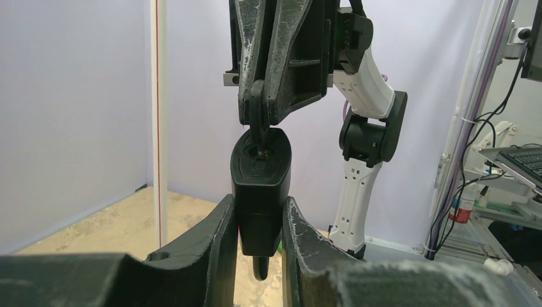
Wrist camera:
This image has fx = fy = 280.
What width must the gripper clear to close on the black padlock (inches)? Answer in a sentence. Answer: The breadth of the black padlock is about 0.9 inches.
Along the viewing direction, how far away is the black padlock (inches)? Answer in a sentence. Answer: The distance from the camera to the black padlock is 4.7 inches.
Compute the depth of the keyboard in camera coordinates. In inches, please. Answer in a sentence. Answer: Looking through the camera, the keyboard is about 23.8 inches away.
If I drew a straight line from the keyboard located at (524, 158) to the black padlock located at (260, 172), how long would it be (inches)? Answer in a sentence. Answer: Going straight from the keyboard located at (524, 158) to the black padlock located at (260, 172) covers 29.2 inches.
